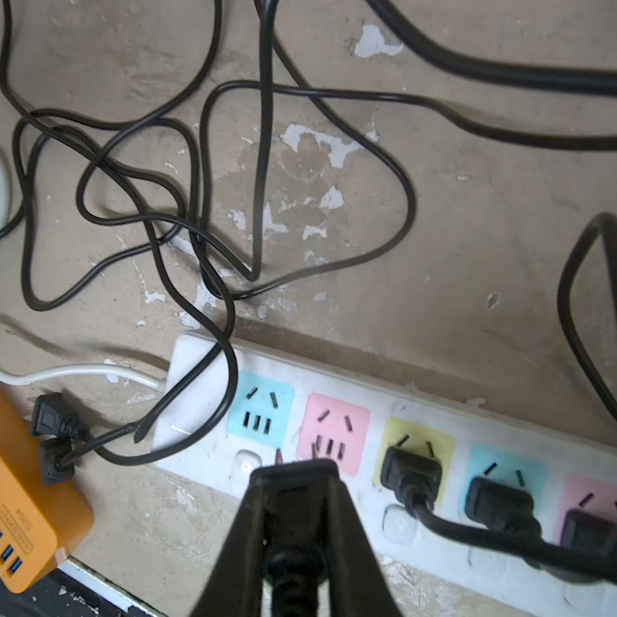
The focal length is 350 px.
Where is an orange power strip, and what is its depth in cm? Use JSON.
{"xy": [29, 521], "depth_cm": 22.2}
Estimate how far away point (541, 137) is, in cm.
20.0
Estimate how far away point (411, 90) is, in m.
0.217
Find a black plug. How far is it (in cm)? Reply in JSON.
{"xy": [56, 420], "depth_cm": 23.8}
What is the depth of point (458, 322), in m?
0.204
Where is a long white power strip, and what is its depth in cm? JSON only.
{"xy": [306, 407], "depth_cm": 18.9}
